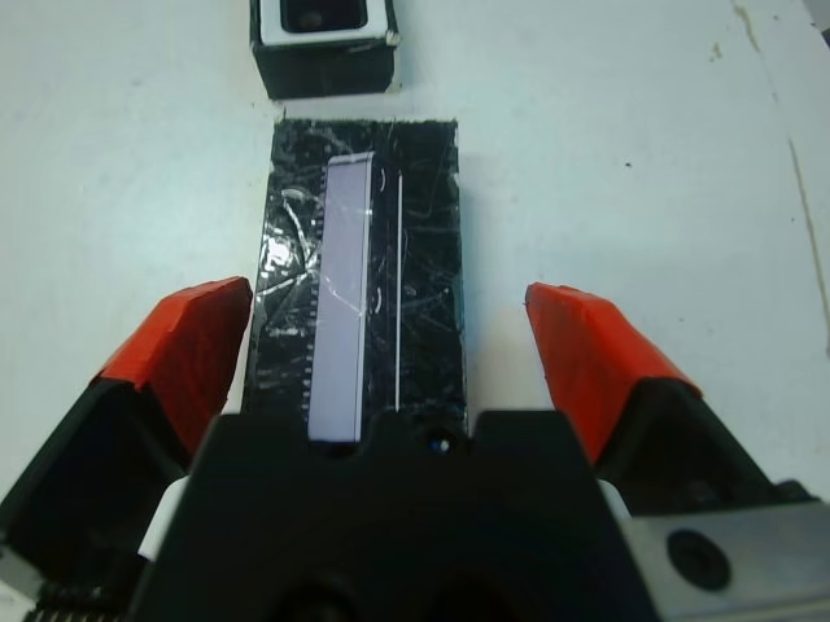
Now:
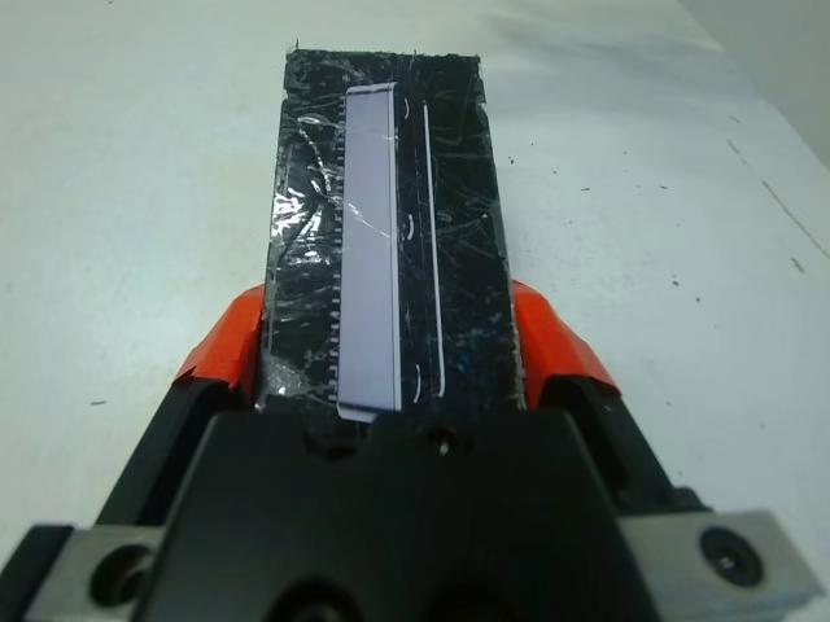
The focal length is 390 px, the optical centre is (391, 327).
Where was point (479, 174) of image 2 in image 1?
moved
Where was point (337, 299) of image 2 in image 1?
moved
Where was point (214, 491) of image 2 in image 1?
on the gripper
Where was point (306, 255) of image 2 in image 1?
moved
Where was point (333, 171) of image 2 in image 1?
moved
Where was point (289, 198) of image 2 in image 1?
moved
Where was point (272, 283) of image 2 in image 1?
moved
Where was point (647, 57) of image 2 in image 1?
out of view
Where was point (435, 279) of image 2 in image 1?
moved
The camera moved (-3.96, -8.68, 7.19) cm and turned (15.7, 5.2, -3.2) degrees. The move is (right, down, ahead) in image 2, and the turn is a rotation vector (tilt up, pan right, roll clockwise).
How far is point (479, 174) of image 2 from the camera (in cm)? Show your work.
Same point in image 1: it moved, so can't triangulate
Estimated depth ≈ 11.4 cm
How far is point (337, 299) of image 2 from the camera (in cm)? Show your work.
Same point in image 1: it moved, so can't triangulate
Estimated depth ≈ 9.9 cm
